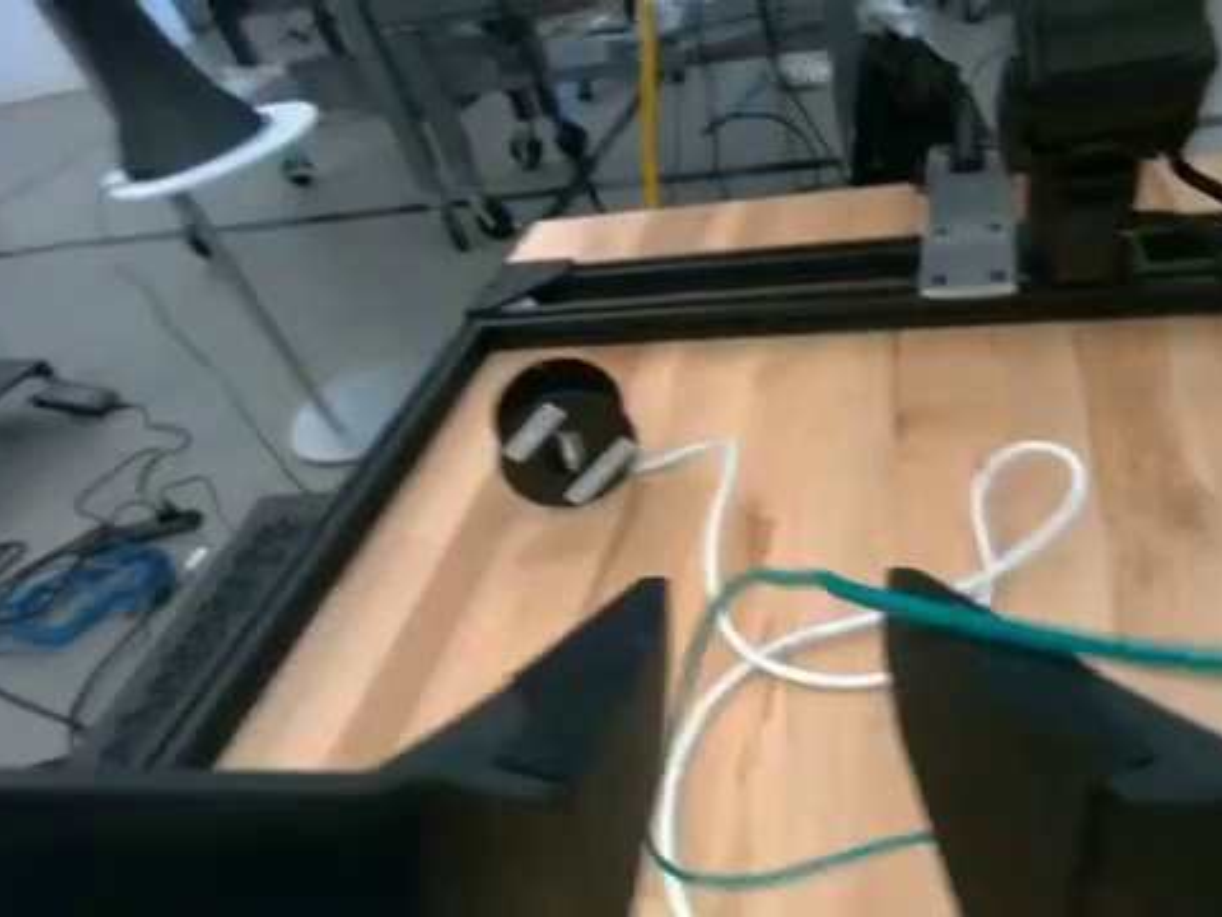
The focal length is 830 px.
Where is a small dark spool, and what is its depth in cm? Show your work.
Pixel: (566, 436)
Edges: (565, 360), (565, 505)
Apparent size = 505 - 360 = 145 px
Real size: about 7.1 cm
Distance = focal length * real size / apparent size = 830 * 7.1 / 145 = 40.6 cm
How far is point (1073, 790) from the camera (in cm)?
6.2
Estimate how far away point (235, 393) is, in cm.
213.8
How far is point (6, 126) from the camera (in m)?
4.510
